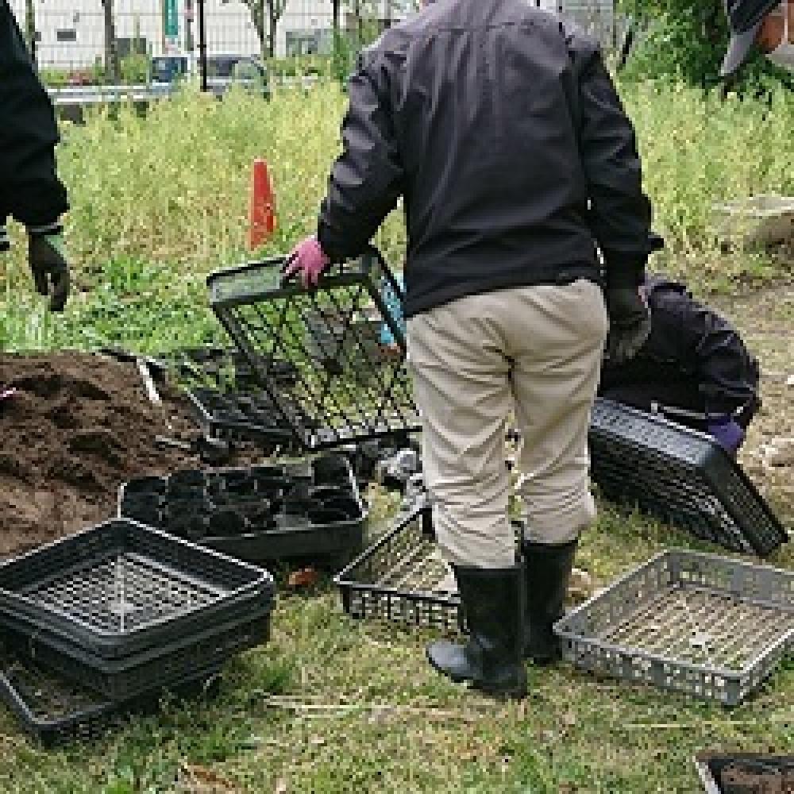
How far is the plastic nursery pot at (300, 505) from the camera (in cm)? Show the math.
Edges: (283, 503), (316, 503)
True size: about 10.9 cm
Size in the image = 316 - 283 = 33 px
Focal length: about 1430 px
Distance = focal length * true size / size in the image = 1430 * 10.9 / 33 = 472.3 cm
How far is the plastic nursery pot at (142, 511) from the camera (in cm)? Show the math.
Edges: (119, 512), (159, 512)
True size: about 12.8 cm
Size in the image = 159 - 119 = 40 px
Distance = focal length * true size / size in the image = 1430 * 12.8 / 40 = 457.6 cm
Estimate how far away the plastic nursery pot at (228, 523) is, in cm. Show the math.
Edges: (209, 528), (247, 528)
True size: about 12.1 cm
Size in the image = 247 - 209 = 38 px
Distance = focal length * true size / size in the image = 1430 * 12.1 / 38 = 455.3 cm
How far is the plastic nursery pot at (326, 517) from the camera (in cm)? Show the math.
Edges: (308, 517), (347, 514)
True size: about 12.6 cm
Size in the image = sqrt((347 - 308)^2 + (517 - 514)^2) = 39 px
Distance = focal length * true size / size in the image = 1430 * 12.6 / 39 = 462.0 cm
